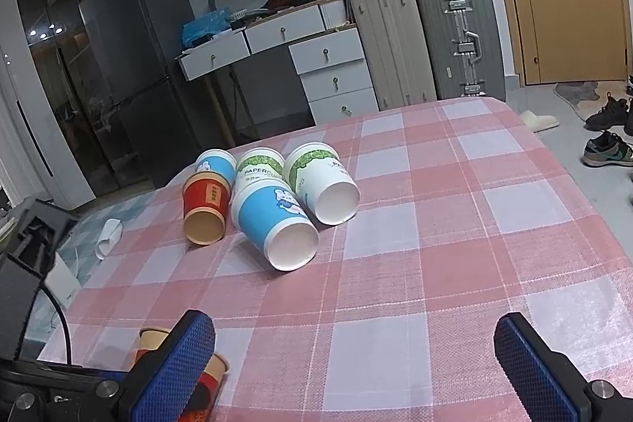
Would you say the blue cup at column 265, row 210 is wider than 0.9 inches? Yes or no?
Yes.
Quick check: how far is the red paper cup at column 206, row 190 from the blue cup at column 265, row 210?
~5.7 inches.
which one is more distant the blue cup at column 265, row 210 or the red paper cup at column 206, row 190
The red paper cup.
